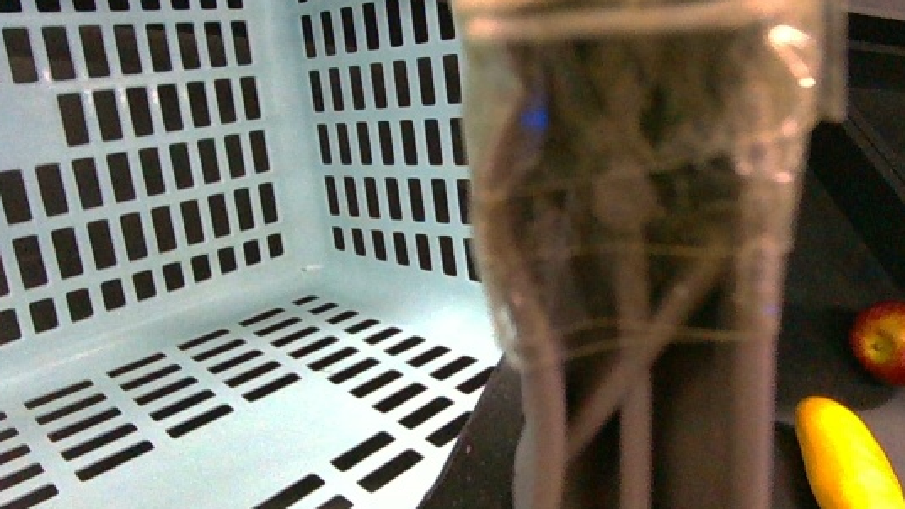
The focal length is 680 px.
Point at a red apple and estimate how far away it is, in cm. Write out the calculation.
Position in the image: (895, 341)
Endpoints: (899, 302), (899, 385)
Size in pixels = 385 − 302 = 83 px
Physical size ≈ 8.5 cm
Depth = focal length × physical size / size in pixels = 680 × 8.5 / 83 = 69.6 cm
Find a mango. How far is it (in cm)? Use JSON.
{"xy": [853, 474], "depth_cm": 49.7}
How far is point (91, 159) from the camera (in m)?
0.29
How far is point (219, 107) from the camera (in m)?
0.34
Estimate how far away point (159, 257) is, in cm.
31.8
